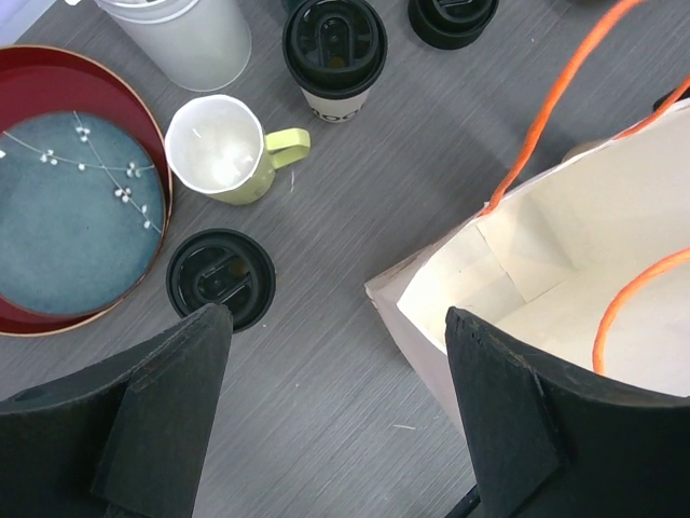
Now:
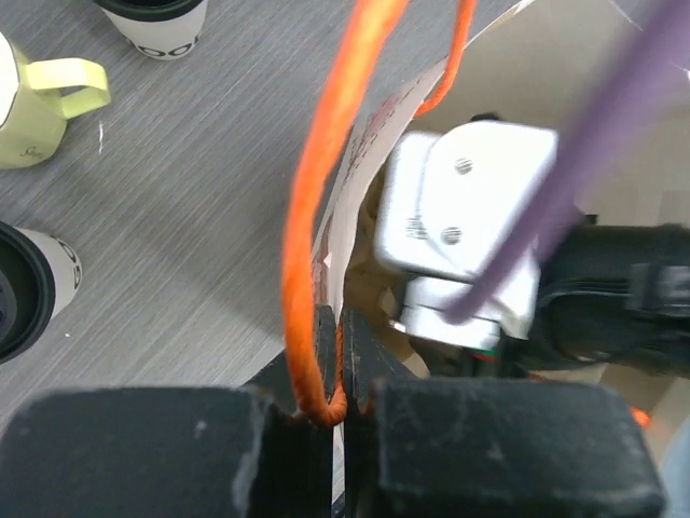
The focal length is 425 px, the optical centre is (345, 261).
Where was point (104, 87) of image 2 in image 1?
[308, 145]
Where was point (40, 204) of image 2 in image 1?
[252, 229]
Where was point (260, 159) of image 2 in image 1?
[407, 191]
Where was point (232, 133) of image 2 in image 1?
[385, 172]
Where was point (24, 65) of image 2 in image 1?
[265, 135]
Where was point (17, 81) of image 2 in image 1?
[263, 145]
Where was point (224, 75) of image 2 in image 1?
[380, 129]
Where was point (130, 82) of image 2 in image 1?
[314, 140]
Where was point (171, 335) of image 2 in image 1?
[337, 330]
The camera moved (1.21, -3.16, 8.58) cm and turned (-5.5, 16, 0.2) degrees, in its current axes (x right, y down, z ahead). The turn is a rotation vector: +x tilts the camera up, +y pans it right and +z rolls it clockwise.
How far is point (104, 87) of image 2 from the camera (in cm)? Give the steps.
Same point in image 1: (308, 145)
Lens distortion: small
Without the rotation = (308, 145) rotated by (5.5, -16, -0.2) degrees = (178, 90)
Parallax in x = 178 - 104 = 74 px
Pixels from centre = 178 - 345 = -167 px
Depth = (focal length · move right - pixels from centre · move ahead) / parallax = (425 · 1.21 - (-167) · 8.58) / 74 = (514.25 - (-1432.86)) / 74 = 1947.11 / 74 = 26.3 cm
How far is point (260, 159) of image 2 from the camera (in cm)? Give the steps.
Same point in image 1: (407, 191)
Lens distortion: small
Without the rotation = (407, 191) rotated by (5.5, -16, -0.2) degrees = (287, 148)
Parallax in x = 287 - 260 = 27 px
Pixels from centre = 287 - 345 = -58 px
Depth = (focal length · move right - pixels from centre · move ahead) / parallax = (425 · 1.21 - (-58) · 8.58) / 27 = (514.25 - (-497.64)) / 27 = 1011.89 / 27 = 37.5 cm
